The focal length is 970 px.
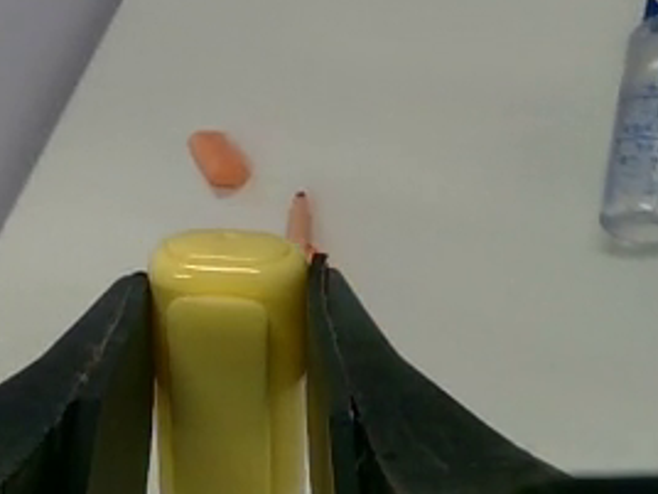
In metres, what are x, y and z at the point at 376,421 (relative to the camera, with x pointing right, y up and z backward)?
(0.004, -0.016, -0.090)

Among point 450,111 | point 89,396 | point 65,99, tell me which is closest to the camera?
point 89,396

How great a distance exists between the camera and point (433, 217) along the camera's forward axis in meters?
0.45

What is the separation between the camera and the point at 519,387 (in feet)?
1.26

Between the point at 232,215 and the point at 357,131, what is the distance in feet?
0.28

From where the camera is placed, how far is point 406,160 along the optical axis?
0.47 m

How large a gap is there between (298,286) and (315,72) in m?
0.41

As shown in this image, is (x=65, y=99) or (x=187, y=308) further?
(x=65, y=99)

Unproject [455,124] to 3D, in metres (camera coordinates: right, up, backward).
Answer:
(0.059, 0.058, -0.459)

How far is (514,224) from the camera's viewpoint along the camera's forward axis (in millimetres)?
416

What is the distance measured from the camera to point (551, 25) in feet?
1.47

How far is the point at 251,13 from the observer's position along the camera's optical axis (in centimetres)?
60.2

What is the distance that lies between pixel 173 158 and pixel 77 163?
0.10m

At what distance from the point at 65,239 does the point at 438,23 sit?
0.939 feet

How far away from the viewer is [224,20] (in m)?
0.62

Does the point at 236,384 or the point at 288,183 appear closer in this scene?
the point at 236,384

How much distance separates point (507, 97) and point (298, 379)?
330 mm

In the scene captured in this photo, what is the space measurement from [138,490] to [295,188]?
39.7 centimetres

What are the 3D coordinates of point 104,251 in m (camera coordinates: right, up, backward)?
(-0.139, -0.003, -0.596)

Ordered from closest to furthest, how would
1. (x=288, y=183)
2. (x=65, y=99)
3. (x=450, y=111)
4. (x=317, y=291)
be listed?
(x=317, y=291) < (x=450, y=111) < (x=288, y=183) < (x=65, y=99)

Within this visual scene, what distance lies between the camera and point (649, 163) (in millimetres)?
356

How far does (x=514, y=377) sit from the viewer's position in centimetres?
38.8

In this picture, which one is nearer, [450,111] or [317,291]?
[317,291]
